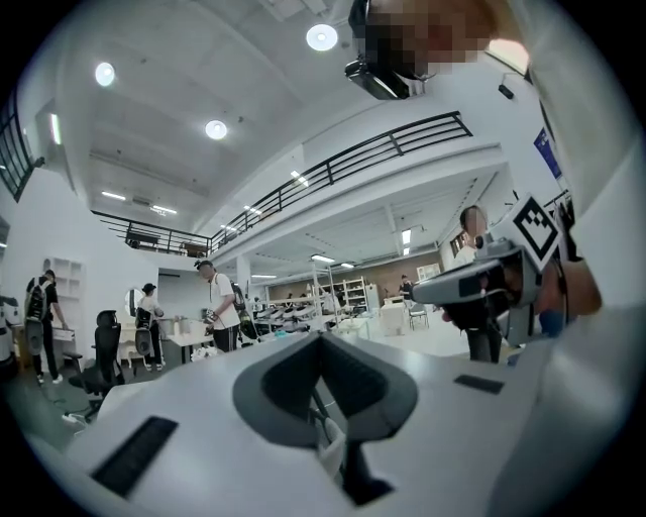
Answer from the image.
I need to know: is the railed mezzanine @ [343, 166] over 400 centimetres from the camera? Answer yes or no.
No.
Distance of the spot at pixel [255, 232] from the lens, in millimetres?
It's about 3113 millimetres away.
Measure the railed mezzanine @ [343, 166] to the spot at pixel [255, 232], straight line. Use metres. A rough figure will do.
Estimated: 2.24 metres.
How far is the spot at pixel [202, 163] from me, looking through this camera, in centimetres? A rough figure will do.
It's 388 centimetres away.
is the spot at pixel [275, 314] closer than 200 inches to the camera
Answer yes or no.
Yes.
